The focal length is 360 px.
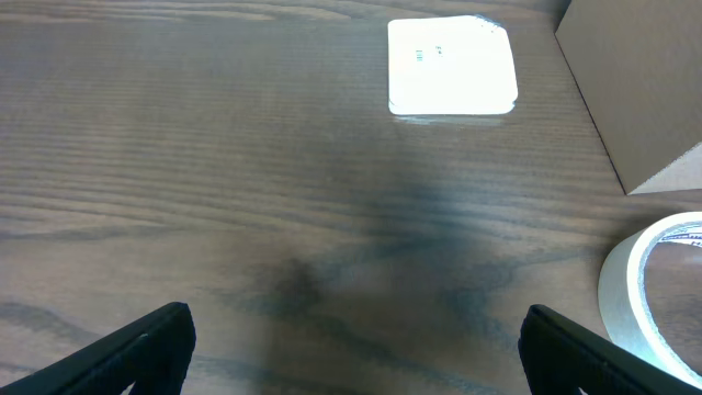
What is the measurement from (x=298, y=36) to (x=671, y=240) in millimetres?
268

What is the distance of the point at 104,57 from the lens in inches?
10.81

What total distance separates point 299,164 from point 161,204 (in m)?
0.09

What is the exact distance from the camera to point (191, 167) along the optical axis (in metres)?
0.23

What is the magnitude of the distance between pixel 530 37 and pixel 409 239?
18.2cm

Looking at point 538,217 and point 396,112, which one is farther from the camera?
point 396,112

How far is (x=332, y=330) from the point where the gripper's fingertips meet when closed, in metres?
0.09

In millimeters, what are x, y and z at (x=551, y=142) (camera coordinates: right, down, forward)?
(122, -35, 219)

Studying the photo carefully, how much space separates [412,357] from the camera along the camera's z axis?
0.17 meters

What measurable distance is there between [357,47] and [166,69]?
0.14 metres

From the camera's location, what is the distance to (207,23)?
0.28 meters

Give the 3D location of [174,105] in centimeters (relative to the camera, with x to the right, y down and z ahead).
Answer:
(-12.6, -6.5, 24.9)

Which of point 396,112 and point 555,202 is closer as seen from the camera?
point 555,202

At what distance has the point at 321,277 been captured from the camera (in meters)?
0.19

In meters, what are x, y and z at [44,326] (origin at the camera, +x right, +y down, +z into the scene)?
(-0.164, 0.068, 0.187)

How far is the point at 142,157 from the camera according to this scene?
231 millimetres

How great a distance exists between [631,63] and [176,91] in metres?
0.28

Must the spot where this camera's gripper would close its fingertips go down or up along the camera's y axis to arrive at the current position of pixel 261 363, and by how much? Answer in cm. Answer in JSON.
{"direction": "down", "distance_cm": 4.7}

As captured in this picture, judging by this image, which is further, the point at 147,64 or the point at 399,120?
the point at 147,64

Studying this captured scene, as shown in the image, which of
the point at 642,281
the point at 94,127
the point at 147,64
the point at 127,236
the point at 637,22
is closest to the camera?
the point at 642,281

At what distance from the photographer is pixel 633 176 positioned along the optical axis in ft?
0.63

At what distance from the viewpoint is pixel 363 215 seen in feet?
0.67

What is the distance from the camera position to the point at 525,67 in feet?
0.81

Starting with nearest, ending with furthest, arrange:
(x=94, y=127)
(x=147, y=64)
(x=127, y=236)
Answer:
(x=127, y=236) → (x=94, y=127) → (x=147, y=64)

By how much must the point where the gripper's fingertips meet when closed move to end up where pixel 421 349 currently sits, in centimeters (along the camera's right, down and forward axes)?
(3.4, 4.0, 7.7)

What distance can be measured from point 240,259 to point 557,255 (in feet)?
0.56

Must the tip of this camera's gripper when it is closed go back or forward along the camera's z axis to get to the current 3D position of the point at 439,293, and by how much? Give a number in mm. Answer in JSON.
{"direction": "forward", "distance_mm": 88}
